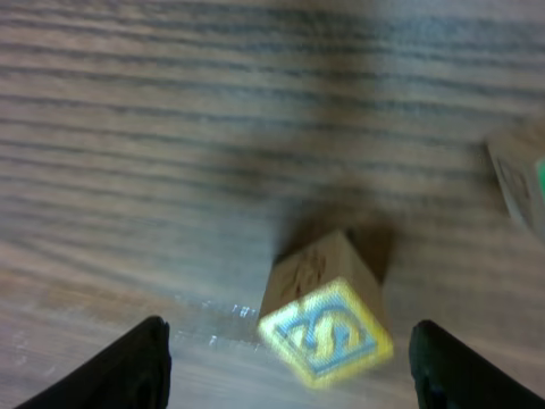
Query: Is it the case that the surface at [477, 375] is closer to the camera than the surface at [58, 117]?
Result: yes
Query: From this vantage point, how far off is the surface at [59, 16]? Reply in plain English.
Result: About 110 mm.
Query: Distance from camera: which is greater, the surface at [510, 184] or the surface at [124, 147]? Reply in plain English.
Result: The surface at [124, 147] is the farther one.
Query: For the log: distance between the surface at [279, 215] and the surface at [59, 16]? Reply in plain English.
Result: Best guess: 88 mm.
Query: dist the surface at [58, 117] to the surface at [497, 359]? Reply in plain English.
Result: Roughly 178 mm in a straight line.
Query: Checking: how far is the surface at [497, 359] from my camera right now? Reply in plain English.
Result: 135 mm or so.
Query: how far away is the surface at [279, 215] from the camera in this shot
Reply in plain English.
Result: That's 124 mm.
